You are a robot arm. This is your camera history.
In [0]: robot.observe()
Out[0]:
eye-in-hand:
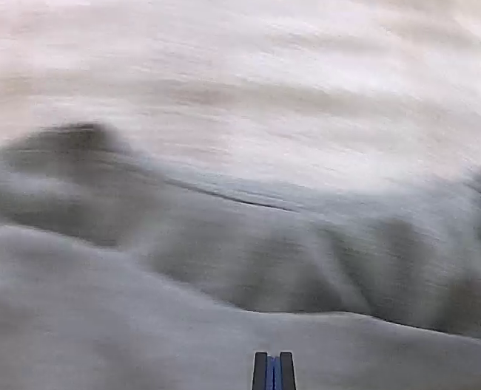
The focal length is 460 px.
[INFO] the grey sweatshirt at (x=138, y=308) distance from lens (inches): 9.5
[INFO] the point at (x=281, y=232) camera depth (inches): 10.2
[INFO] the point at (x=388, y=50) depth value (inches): 13.3
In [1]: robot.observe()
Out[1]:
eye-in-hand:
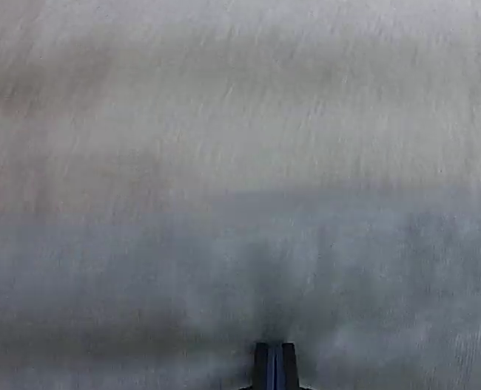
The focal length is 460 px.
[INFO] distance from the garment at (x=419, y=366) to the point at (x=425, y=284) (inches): 1.0
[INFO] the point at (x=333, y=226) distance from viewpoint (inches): 4.3
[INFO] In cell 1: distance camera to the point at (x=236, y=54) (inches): 3.9
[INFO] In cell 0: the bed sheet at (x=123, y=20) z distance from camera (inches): 12.3
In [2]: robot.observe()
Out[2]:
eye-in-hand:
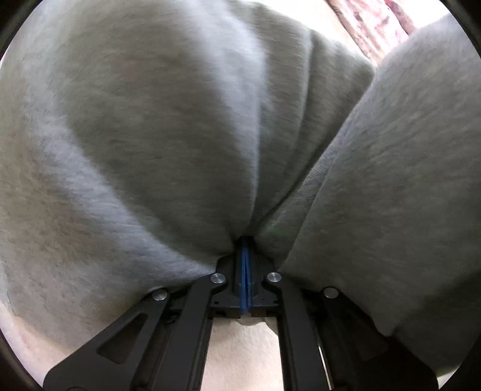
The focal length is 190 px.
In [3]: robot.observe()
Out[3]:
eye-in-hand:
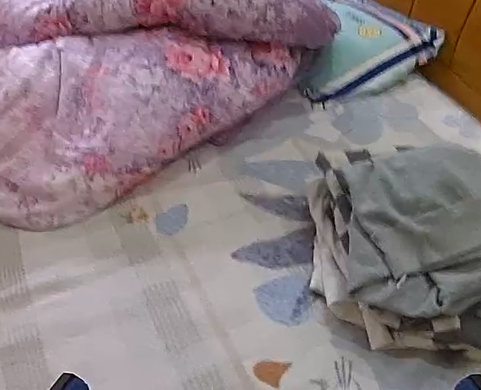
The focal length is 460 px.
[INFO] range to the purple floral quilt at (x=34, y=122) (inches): 30.4
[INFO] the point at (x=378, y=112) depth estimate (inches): 39.8
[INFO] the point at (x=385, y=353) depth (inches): 23.9
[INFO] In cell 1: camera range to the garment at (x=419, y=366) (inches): 4.5
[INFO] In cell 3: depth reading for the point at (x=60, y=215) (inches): 29.0
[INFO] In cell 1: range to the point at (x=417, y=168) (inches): 4.0
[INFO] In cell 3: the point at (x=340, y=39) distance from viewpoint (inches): 42.3
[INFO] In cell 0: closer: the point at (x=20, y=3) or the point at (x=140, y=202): point at (x=140, y=202)
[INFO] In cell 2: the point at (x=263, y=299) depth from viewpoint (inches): 2.7
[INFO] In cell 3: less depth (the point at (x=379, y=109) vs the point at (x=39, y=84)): point at (x=39, y=84)
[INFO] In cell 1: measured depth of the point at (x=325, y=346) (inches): 4.5
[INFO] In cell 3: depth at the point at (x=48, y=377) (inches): 21.7
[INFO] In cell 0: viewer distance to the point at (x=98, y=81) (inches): 11.5
